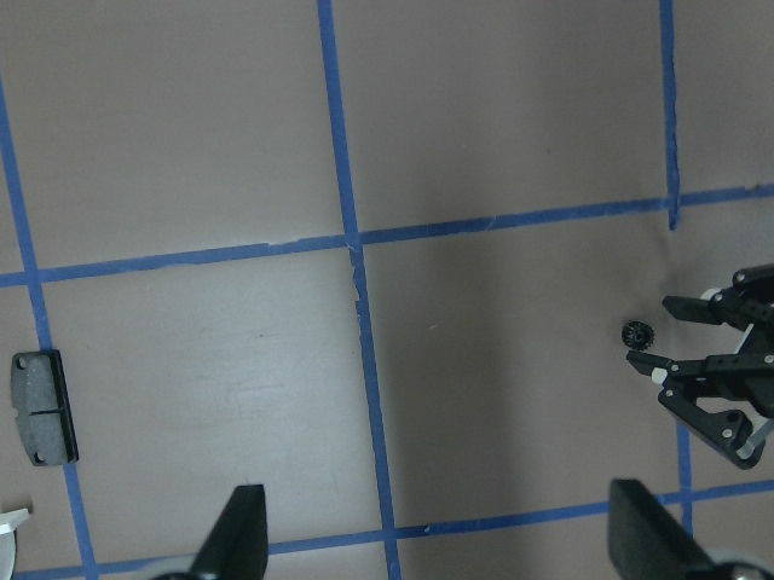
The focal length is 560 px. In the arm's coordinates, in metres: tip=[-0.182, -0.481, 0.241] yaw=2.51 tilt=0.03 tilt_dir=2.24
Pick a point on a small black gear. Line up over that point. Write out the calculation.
Small black gear: pixel (637, 335)
Spot straight below the gripper: (397, 324)
Gap right in the picture ≈ 0.183 m
Gap up in the picture ≈ -0.013 m
Picture right, in the arm's axes = (cos(yaw), sin(yaw)) = (cos(2.51), sin(2.51)) = (-0.807, 0.590)
Picture up, in the arm's axes = (-sin(yaw), cos(yaw)) = (-0.590, -0.807)
Move = gap right * picture right + gap up * picture up = 0.183 * (-0.807, 0.590) + (-0.013) * (-0.590, -0.807) = (-0.140, 0.118) m
New position = tip + move = (-0.182, -0.481) + (-0.140, 0.118) = (-0.322, -0.363) m
Distance to move = sqrt((-0.140)^2 + 0.118^2) = 0.183 m
Lined up already (within 0.02 m)? 0.183 >= 0.02, so no
